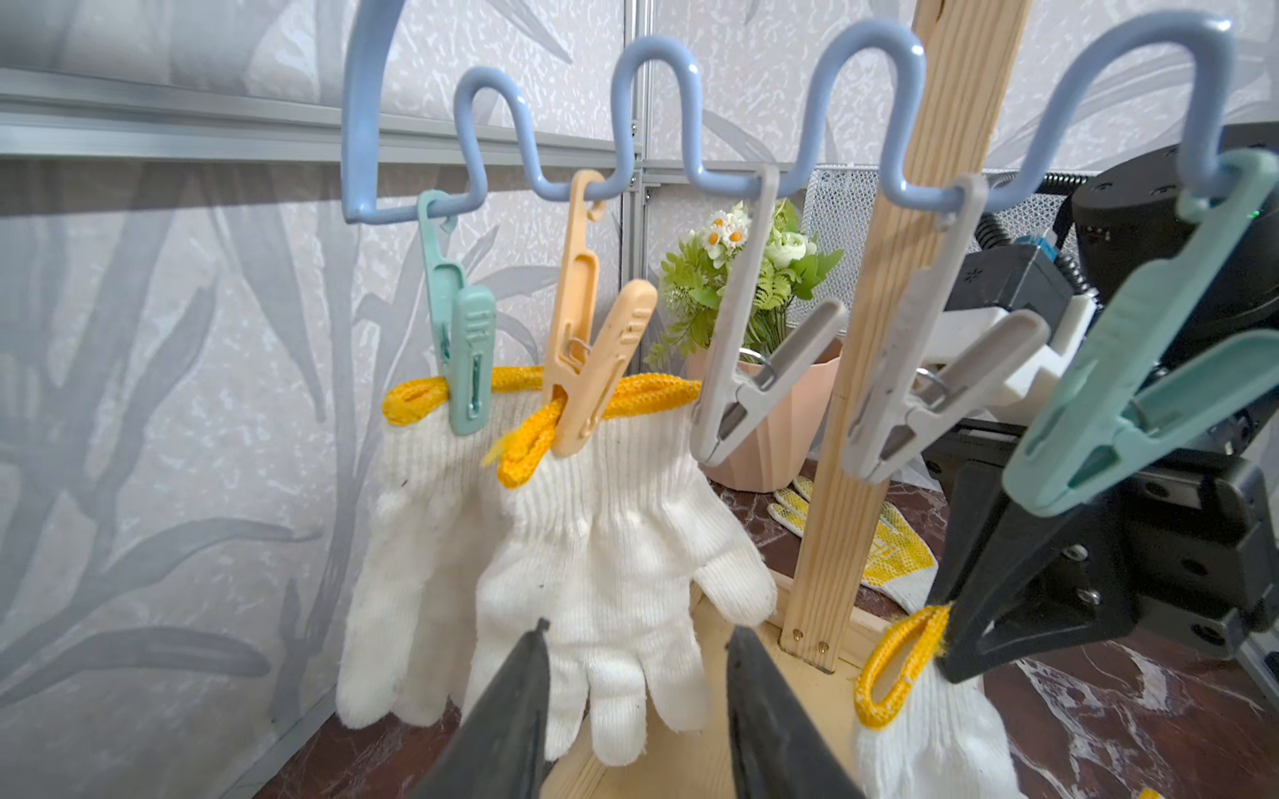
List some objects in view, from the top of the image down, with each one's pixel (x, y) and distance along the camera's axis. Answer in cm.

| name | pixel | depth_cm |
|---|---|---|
| potted plant | [693, 277] | 48.3 |
| orange clothespin | [589, 374] | 12.3 |
| yellow dotted glove | [900, 566] | 48.9 |
| wooden stand | [821, 643] | 38.1 |

